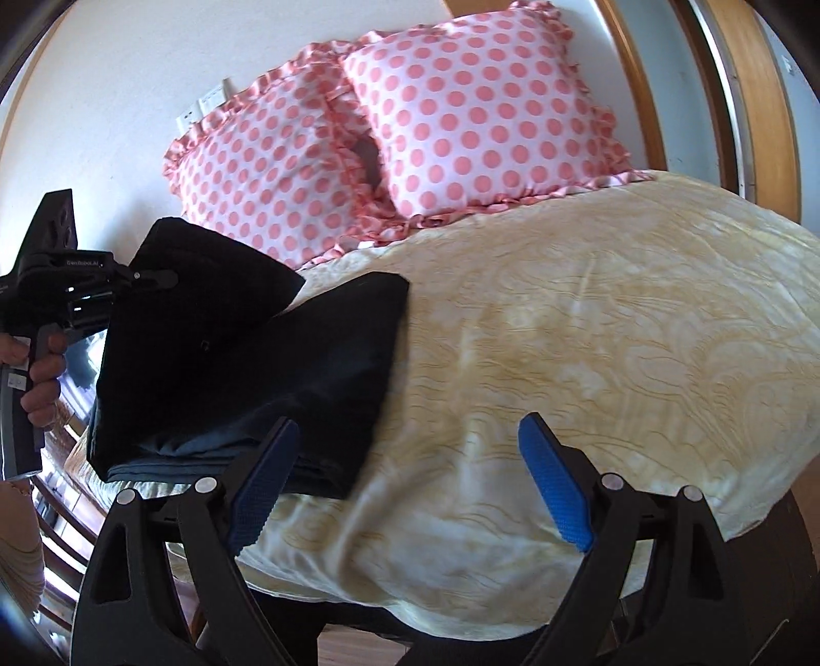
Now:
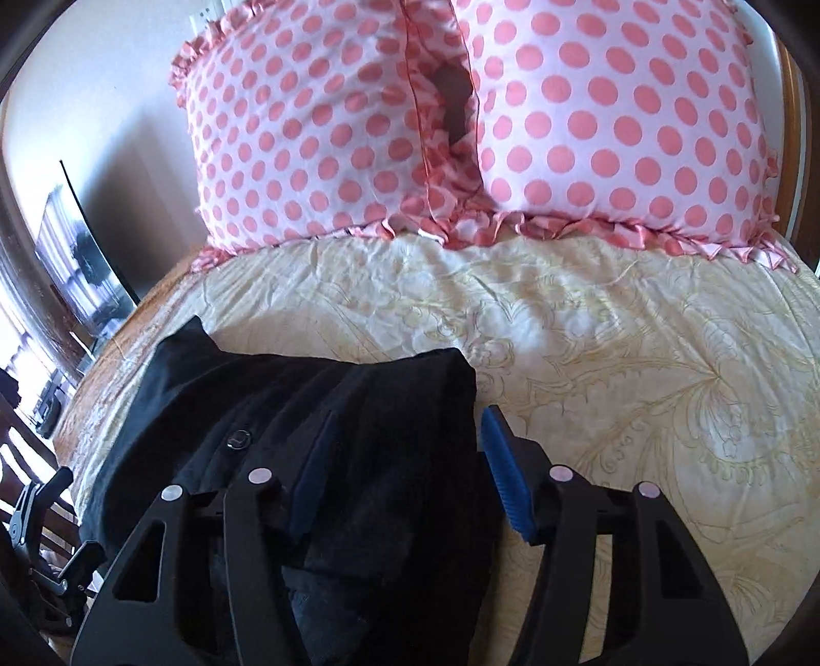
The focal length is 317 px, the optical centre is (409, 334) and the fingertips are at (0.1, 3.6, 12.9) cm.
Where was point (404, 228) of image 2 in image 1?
[349, 249]
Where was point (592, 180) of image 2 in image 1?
[458, 179]
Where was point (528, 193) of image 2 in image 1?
[422, 203]
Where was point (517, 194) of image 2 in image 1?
[416, 206]
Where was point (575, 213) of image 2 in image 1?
[456, 205]
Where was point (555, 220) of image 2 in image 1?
[445, 214]
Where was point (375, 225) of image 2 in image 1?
[330, 250]
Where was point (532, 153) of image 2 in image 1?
[419, 177]
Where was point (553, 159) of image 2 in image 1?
[431, 175]
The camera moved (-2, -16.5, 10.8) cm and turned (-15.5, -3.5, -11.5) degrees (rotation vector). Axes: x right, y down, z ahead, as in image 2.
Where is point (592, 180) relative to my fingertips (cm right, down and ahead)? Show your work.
Same point in image 1: (458, 179)
Lens distortion: too large to triangulate
Estimated depth ≈ 23.3 cm
Right of the camera ≈ 17.1 cm
Down from the camera ≈ -14.3 cm
From the fingertips = (right, down, depth) − fingertips = (17.1, -14.3, 23.3) − (0.1, 3.6, 12.9) = (17.0, -17.9, 10.4) cm
If I closed now, would that point be between the fingertips? no
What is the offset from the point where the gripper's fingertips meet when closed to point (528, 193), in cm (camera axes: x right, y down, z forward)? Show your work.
Same point in image 1: (422, 203)
Lens distortion: large, but it mostly cancels out here
Corrected for the turn = (422, 203) rotated by (15.5, 3.5, 11.5) degrees = (486, 95)
Shift in y = 95 − 193 = -98 px
Pixels from centre = 95 − 334 = -239 px
Depth = (focal length × move down − pixels from centre × move ahead) ÷ shift = (317 × (-16.5) − (-239) × 10.8) ÷ (-98) = (-5230.5 − (-2581.2)) ÷ (-98) = -2649.3 ÷ (-98) = 27.0 cm
Right of the camera ≈ 11.5 cm
Down from the camera ≈ -13.6 cm
From the fingertips = (right, down, depth) − fingertips = (11.5, -13.6, 27.0) − (0.1, 3.6, 12.9) = (11.4, -17.2, 14.1) cm
If I closed now, would that point be between the fingertips? no
